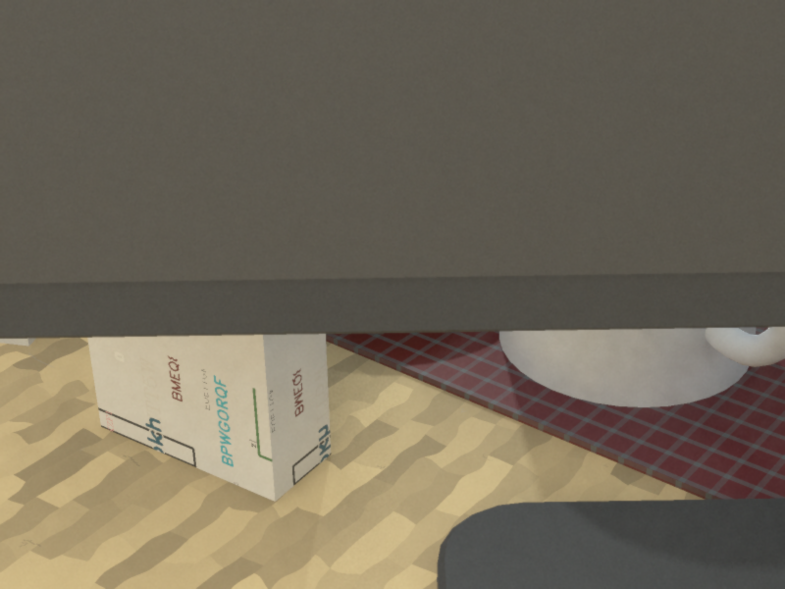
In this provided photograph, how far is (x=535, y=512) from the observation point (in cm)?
34.2

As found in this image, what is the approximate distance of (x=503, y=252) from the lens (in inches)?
8.30

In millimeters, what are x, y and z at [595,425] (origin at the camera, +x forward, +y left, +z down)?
(392, -65, 42)

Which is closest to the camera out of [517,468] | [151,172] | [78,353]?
[151,172]

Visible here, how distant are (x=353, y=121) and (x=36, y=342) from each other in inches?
11.11

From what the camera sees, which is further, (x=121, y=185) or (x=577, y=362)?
(x=577, y=362)

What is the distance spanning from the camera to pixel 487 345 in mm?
437

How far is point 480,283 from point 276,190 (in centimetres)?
3.9

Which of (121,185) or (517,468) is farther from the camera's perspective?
(517,468)

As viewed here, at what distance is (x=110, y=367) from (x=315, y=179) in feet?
0.648

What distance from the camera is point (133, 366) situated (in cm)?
37.5

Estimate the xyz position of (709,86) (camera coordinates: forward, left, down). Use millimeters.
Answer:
(197, -51, -33)

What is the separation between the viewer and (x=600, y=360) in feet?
1.298

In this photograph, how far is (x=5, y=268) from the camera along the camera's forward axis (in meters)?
0.212

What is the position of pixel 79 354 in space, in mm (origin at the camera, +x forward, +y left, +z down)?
(440, 113, 22)

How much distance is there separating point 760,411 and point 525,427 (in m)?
0.077

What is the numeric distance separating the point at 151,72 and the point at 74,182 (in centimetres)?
2.4

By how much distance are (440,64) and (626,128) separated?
3.3 centimetres

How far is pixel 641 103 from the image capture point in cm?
19.8

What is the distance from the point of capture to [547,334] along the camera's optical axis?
40.3cm

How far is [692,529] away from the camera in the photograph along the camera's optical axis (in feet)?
1.098

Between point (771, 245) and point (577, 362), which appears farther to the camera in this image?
point (577, 362)

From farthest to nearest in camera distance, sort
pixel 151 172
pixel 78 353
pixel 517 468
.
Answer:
1. pixel 78 353
2. pixel 517 468
3. pixel 151 172
